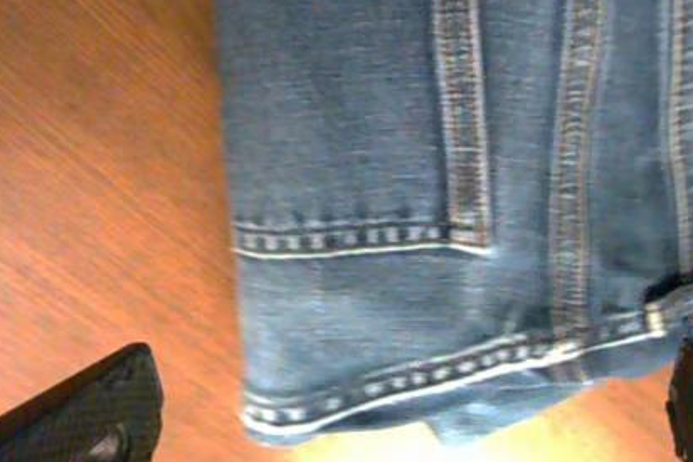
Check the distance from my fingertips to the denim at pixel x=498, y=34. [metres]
0.13
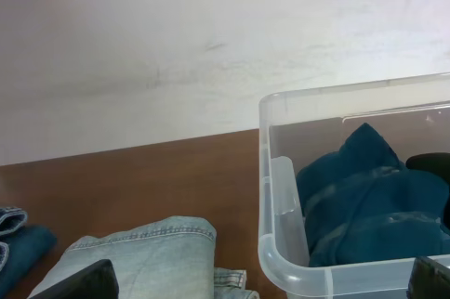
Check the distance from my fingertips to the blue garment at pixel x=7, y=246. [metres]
0.33
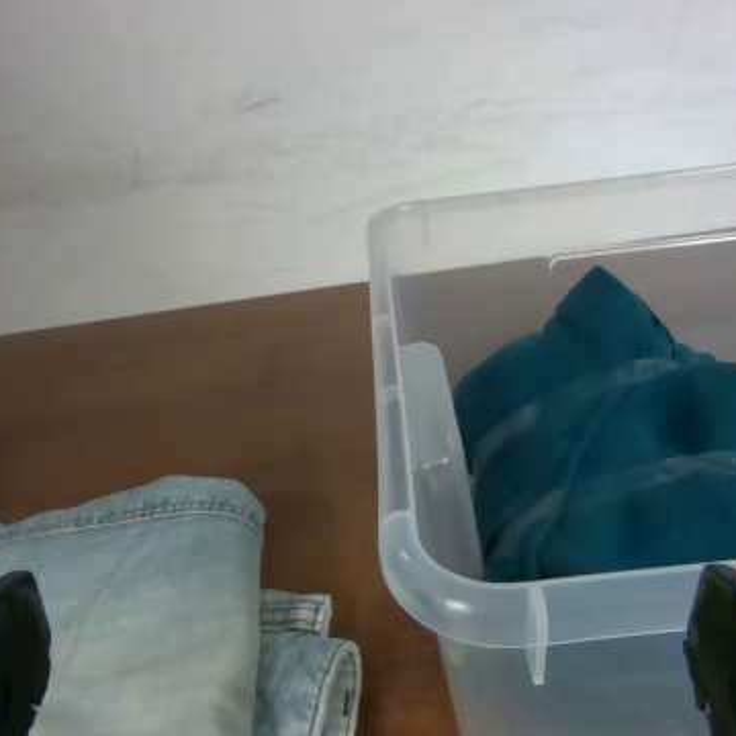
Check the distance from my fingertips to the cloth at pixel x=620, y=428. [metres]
0.21
